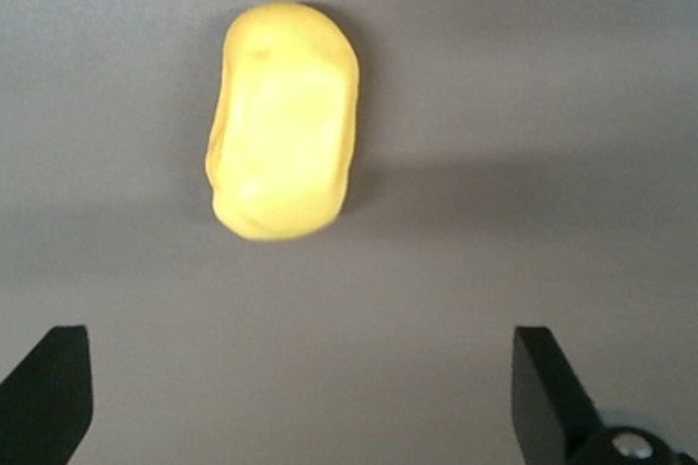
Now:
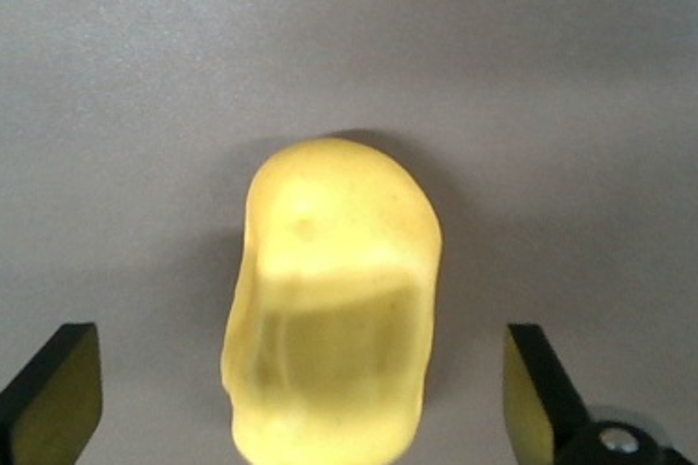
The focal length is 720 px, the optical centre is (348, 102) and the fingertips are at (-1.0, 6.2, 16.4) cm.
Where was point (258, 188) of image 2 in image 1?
[230, 32]
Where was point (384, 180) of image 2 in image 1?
[317, 25]
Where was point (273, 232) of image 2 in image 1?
[240, 59]
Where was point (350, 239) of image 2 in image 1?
[292, 62]
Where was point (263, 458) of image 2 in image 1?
[234, 218]
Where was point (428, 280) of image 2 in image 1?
[346, 93]
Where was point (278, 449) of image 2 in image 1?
[242, 207]
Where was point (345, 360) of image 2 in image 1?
[289, 143]
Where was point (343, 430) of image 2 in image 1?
[287, 191]
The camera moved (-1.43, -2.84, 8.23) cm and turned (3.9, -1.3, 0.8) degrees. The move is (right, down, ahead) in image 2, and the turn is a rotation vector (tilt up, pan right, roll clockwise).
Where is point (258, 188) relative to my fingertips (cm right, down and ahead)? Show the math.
Same point in image 1: (230, 32)
Lens distortion: small
With the camera's turn undone = (230, 32) rotated by (-3.9, 1.3, -0.8) degrees = (247, 83)
Disparity in y = 83 − 188 = -105 px
Pixels from centre = 83 − 102 = -19 px
Depth = (focal length × move down − pixels from centre × move ahead) / disparity = (720 × (-2.84) − (-19) × 8.23) / (-105) = (-2044.8 − (-156.37)) / (-105) = -1888.43 / (-105) = 18.0 cm
Right of the camera = (x − centre x) × depth / focal length = (258 − 348) × 18.0 / 720 = -2.2 cm
Down from the camera = (y − centre y) × depth / focal length = (188 − 102) × 18.0 / 720 = 2.1 cm
Offset = (right, down, depth) − fingertips = (-2.2, 2.1, 18.0) − (-1.0, 6.2, 16.4) = (-1.2, -4.1, 1.6) cm
If I closed now, would that point be between the fingertips? no
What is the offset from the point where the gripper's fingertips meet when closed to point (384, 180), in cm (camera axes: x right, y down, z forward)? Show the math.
Same point in image 1: (317, 25)
Lens distortion: small
With the camera's turn undone = (317, 25) rotated by (-3.9, 1.3, -0.8) degrees = (333, 75)
Disparity in y = 75 − 180 = -105 px
Pixels from centre = 75 − 102 = -27 px
Depth = (focal length × move down − pixels from centre × move ahead) / disparity = (720 × (-2.84) − (-27) × 8.23) / (-105) = (-2044.8 − (-222.21)) / (-105) = -1822.59 / (-105) = 17.4 cm
Right of the camera = (x − centre x) × depth / focal length = (384 − 348) × 17.4 / 720 = 0.9 cm
Down from the camera = (y − centre y) × depth / focal length = (180 − 102) × 17.4 / 720 = 1.9 cm
Offset = (right, down, depth) − fingertips = (0.9, 1.9, 17.4) − (-1.0, 6.2, 16.4) = (1.9, -4.3, 1.0) cm
If I closed now, would that point be between the fingertips? no
